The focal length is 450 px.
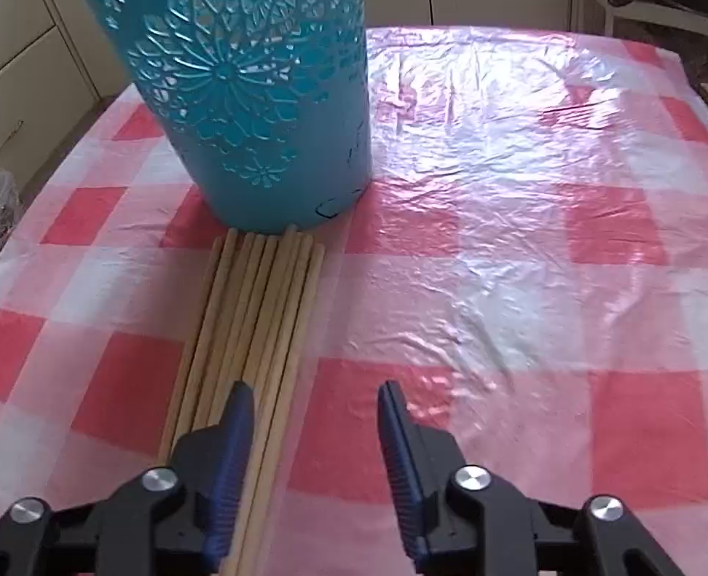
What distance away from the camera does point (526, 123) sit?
264mm

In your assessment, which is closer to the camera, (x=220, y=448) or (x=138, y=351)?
(x=220, y=448)

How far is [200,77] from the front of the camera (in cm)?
15.0

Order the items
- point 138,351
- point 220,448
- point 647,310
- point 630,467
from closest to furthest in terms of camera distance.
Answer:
point 220,448
point 630,467
point 647,310
point 138,351

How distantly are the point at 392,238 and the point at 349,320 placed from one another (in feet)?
0.166

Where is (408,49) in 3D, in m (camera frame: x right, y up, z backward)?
(0.050, 0.203, -0.345)

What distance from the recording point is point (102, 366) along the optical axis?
7.65 inches

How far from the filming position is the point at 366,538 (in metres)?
0.137

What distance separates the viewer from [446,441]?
96 millimetres

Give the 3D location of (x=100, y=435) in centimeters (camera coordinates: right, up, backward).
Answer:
(-11.3, -6.7, -17.1)

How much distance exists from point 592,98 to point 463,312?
8.37 inches

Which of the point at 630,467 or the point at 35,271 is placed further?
the point at 35,271

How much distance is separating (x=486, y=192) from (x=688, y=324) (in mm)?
126

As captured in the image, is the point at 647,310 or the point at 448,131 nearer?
the point at 647,310

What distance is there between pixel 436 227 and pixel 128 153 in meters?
0.247

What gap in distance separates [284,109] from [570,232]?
0.149 meters

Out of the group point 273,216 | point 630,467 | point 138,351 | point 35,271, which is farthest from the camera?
point 35,271

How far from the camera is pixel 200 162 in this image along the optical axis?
19.6cm

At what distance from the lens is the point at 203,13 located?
127mm

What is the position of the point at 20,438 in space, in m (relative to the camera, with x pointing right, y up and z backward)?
(-0.166, -0.077, -0.170)

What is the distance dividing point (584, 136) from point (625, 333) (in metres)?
0.145

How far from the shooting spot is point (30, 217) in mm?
277

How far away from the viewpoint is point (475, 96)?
290mm
